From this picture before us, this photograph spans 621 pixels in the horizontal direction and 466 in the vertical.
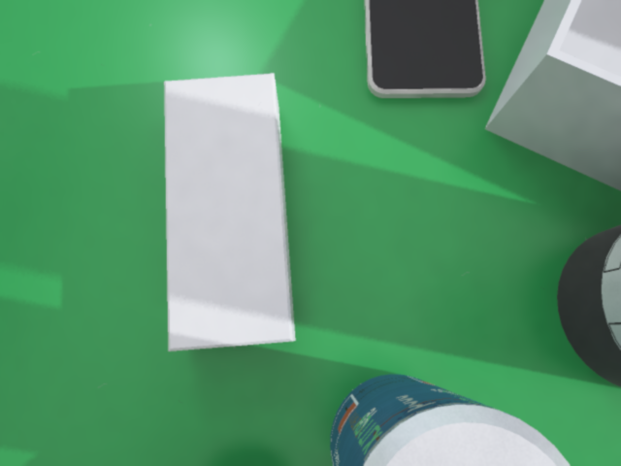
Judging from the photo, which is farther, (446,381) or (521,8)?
(521,8)

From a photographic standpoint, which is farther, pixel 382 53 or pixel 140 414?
pixel 382 53

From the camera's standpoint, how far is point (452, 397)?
14.9cm

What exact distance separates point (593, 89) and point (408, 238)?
0.111 meters

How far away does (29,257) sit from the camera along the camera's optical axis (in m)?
0.262

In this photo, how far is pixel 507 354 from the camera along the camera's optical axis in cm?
25.0

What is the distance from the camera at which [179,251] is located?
0.224 metres

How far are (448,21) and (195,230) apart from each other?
193 mm

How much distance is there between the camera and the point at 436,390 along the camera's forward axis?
0.168 metres

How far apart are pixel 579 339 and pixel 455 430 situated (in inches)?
5.84

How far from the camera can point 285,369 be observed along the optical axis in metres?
0.249

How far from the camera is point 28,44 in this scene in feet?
0.951

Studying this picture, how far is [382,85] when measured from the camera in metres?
0.274

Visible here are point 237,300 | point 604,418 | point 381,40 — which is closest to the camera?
point 237,300

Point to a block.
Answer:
[226, 215]

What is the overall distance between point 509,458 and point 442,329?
0.421ft

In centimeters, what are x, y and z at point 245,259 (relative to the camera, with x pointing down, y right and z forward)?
(1.2, -3.1, 22.3)

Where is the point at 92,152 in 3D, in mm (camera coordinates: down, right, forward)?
(-46, -126, 275)
